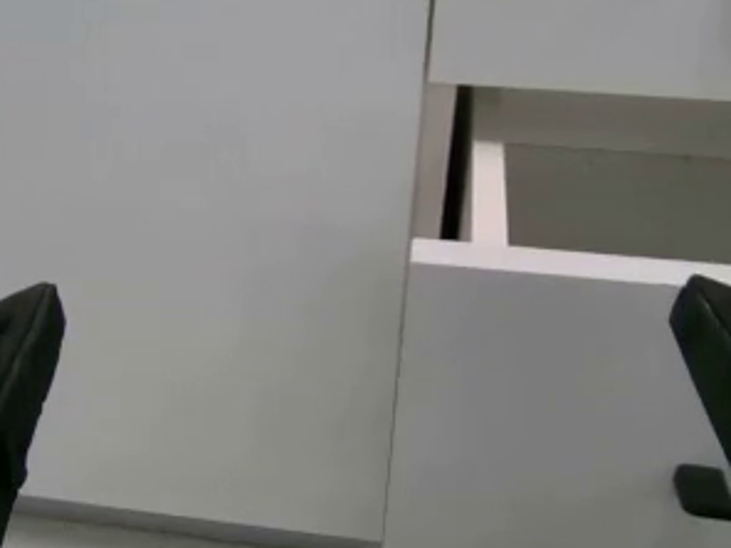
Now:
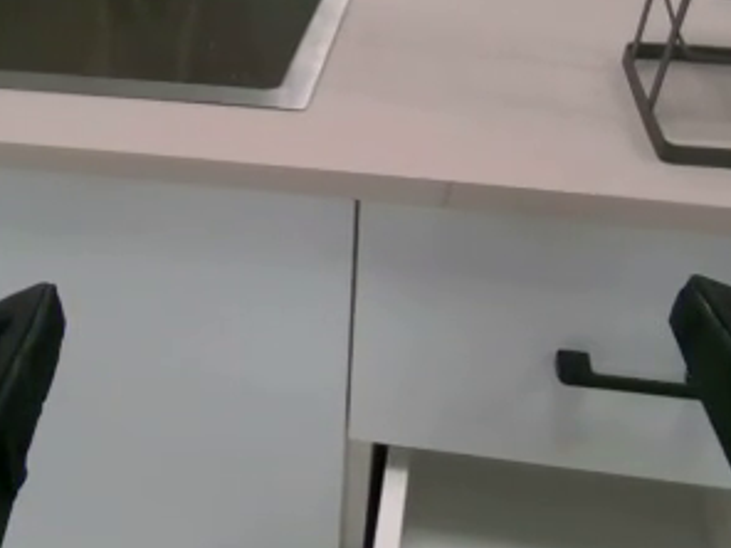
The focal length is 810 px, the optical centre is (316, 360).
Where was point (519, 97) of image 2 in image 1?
out of view
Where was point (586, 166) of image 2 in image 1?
out of view
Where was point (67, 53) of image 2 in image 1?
out of view
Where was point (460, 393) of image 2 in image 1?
out of view
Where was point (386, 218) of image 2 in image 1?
out of view
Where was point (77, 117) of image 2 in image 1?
out of view
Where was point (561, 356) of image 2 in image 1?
out of view
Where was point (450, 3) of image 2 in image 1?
out of view
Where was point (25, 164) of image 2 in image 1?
out of view
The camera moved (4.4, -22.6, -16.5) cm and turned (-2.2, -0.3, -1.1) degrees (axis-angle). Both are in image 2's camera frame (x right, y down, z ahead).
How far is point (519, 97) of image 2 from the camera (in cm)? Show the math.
Same point in image 1: out of view, so can't triangulate
Depth ≈ 51.5 cm
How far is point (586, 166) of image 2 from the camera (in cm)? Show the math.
Same point in image 1: out of view, so can't triangulate
Depth ≈ 44.8 cm
